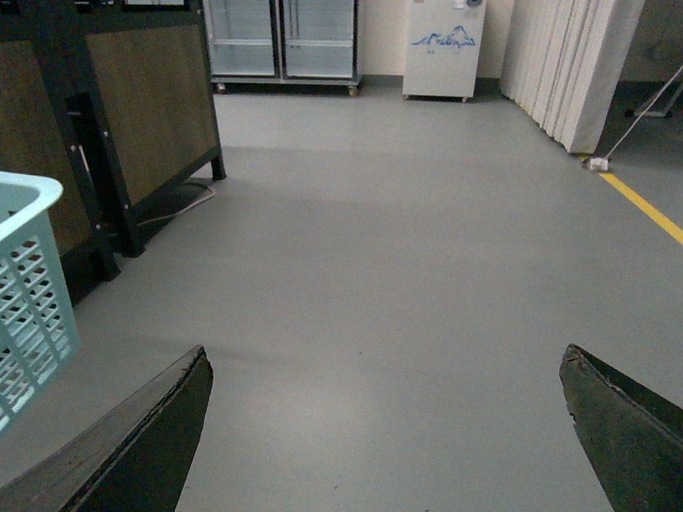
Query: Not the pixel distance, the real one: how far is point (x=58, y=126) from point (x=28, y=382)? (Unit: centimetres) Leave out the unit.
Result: 72.4
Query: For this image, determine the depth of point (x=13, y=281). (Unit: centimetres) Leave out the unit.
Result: 37.7
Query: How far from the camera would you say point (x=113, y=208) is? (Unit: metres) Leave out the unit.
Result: 1.165
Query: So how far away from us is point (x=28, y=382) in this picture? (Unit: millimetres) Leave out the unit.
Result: 457
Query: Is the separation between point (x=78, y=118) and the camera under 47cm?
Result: no
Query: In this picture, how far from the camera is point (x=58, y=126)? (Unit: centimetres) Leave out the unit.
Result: 95.0
